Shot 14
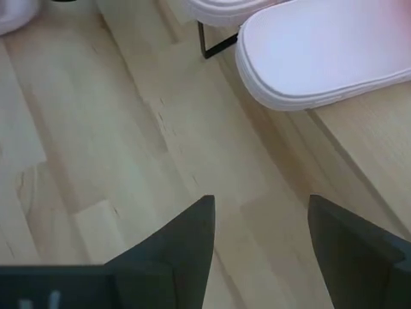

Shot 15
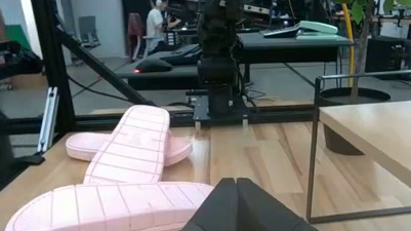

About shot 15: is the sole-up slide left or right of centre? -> left
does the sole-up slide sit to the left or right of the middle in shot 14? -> right
